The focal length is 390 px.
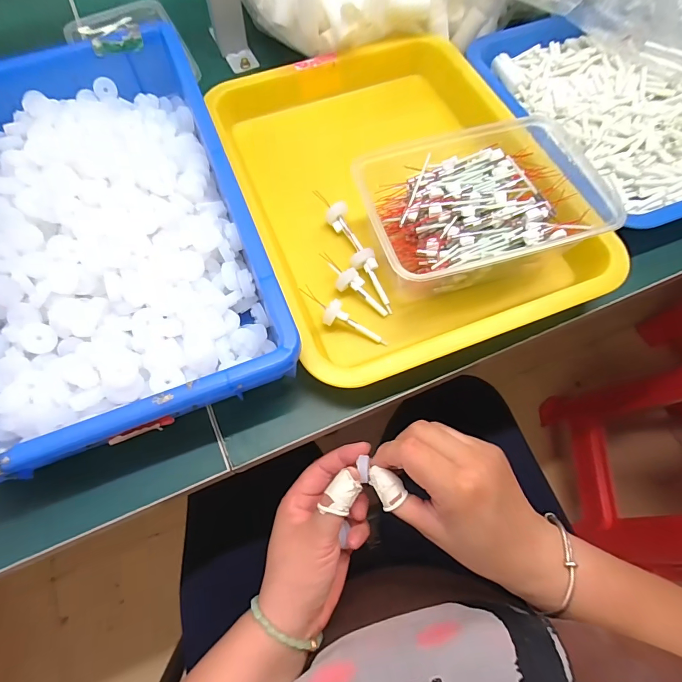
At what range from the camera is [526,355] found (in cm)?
106.2

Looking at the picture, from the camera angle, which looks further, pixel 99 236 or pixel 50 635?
pixel 50 635

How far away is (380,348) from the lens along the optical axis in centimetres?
30.7

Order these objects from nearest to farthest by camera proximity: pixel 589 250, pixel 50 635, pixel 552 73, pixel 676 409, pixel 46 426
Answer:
pixel 46 426 → pixel 589 250 → pixel 552 73 → pixel 50 635 → pixel 676 409

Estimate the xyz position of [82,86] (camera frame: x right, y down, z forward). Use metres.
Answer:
(-0.249, -0.244, 0.371)

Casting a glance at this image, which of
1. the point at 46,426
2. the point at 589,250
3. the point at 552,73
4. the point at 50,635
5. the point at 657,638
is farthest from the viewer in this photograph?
the point at 50,635

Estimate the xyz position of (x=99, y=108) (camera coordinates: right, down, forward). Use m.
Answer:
(-0.206, -0.196, 0.329)

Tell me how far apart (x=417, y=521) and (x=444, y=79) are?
40.4 centimetres

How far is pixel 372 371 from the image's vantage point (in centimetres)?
27.1

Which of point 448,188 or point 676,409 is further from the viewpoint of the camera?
point 676,409

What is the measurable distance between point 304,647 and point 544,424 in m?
0.916

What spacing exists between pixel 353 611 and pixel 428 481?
148 millimetres

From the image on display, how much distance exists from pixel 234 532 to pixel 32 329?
31.4cm

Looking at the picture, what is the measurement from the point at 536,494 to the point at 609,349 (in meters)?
0.779

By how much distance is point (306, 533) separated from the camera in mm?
281

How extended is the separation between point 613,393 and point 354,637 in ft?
3.563

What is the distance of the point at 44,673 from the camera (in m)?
0.754

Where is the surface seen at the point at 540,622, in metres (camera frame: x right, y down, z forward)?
(0.124, 0.178, 0.251)

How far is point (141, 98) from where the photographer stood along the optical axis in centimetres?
37.8

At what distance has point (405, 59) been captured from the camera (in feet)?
1.346

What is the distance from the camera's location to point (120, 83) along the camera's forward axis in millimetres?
382

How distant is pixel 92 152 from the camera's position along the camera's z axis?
288 mm

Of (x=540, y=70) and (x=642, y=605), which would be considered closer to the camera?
(x=642, y=605)
